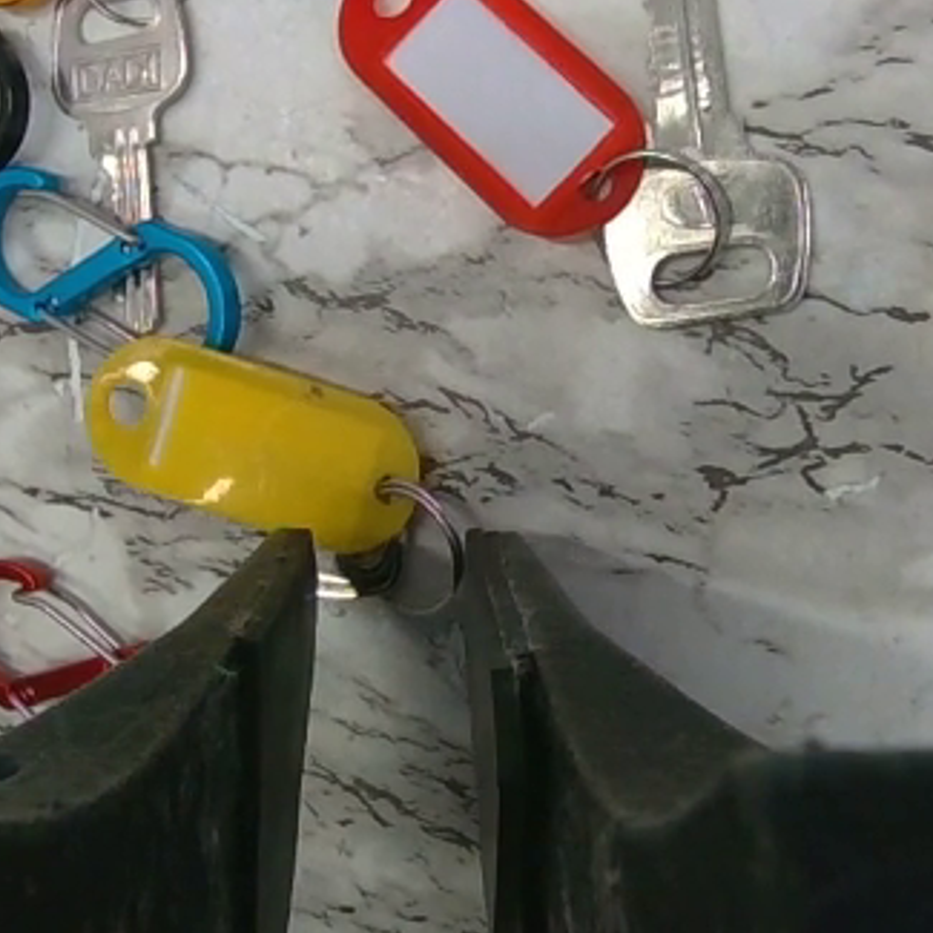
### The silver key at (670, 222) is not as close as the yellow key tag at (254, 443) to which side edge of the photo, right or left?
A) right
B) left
B

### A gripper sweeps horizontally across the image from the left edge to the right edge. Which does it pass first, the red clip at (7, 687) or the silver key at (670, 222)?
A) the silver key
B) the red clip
B

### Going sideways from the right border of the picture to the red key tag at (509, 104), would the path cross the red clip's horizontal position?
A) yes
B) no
B

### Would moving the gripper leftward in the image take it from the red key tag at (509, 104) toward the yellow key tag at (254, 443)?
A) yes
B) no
A

